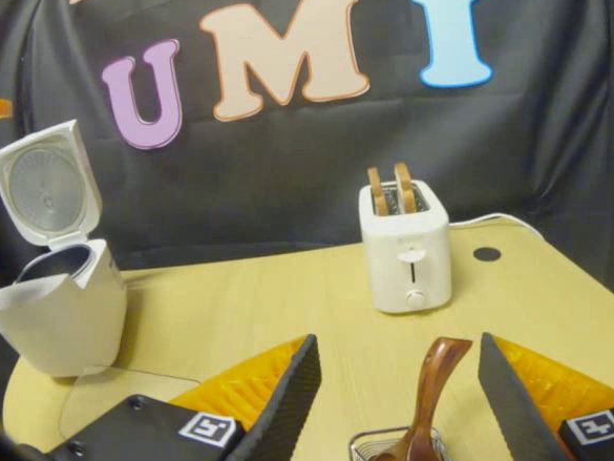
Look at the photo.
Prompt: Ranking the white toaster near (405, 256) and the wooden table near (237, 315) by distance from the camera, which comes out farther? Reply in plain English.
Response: Seen from the camera, of the white toaster near (405, 256) and the wooden table near (237, 315) the further one is the wooden table.

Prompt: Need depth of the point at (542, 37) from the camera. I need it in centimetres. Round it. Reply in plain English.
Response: From the viewpoint of this photo, the point at (542, 37) is 51cm away.

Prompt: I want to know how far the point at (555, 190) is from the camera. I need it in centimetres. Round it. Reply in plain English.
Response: From where the picture was taken, the point at (555, 190) is about 63cm away.

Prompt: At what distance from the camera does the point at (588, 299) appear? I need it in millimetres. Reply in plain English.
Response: From where the picture was taken, the point at (588, 299) is about 366mm away.

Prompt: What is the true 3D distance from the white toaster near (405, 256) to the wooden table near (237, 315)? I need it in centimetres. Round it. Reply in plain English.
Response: Going straight from the white toaster near (405, 256) to the wooden table near (237, 315) covers 31cm.

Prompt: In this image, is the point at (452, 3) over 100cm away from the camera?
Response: no

